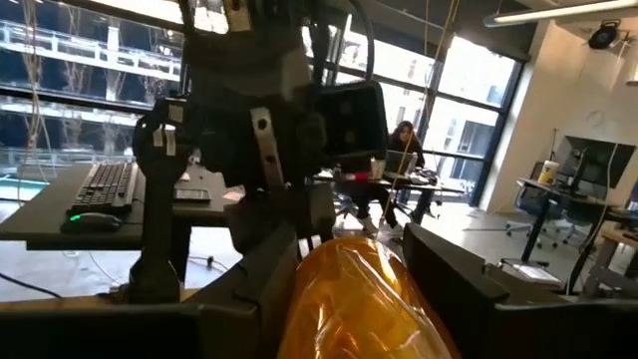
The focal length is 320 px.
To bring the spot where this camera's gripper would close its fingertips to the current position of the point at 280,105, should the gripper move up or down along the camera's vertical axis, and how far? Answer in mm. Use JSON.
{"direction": "up", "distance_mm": 64}

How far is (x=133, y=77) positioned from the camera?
3.032m

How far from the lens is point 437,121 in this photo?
164.89 inches

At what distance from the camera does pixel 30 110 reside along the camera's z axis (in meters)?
2.869

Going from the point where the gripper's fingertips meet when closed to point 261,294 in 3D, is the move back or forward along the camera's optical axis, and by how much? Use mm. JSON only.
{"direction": "back", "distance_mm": 44}

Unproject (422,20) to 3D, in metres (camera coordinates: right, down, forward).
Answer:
(1.062, -1.779, 3.593)

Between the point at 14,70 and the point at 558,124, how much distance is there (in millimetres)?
5871

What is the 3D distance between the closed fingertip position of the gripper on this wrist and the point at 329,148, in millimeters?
116

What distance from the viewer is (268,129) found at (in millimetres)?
193

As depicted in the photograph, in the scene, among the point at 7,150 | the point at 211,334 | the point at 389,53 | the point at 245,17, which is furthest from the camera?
the point at 389,53

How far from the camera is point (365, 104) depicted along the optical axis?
210 millimetres

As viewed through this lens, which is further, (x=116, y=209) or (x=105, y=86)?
(x=105, y=86)

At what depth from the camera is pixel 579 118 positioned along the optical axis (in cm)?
412.6

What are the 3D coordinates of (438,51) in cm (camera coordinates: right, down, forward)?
(130.9, -151.6, 380.1)

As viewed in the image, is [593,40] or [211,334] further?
[593,40]

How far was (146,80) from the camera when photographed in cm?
306.9

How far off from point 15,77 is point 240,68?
12.435ft

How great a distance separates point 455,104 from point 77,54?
4.095 meters

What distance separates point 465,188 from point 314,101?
4.791 meters

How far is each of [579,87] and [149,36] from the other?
4975mm

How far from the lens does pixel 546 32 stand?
12.620 feet

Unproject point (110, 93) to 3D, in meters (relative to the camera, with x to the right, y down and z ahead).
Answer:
(-2.027, -0.816, 3.011)

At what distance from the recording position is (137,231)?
35.20 inches

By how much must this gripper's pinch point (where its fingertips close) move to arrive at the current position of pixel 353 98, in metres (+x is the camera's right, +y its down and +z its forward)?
(0.007, -0.071, 0.100)

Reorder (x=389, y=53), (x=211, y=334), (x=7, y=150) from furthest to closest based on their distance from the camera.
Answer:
(x=389, y=53), (x=7, y=150), (x=211, y=334)

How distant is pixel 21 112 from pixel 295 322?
392.6 cm

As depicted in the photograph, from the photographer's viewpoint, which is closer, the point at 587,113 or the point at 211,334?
the point at 211,334
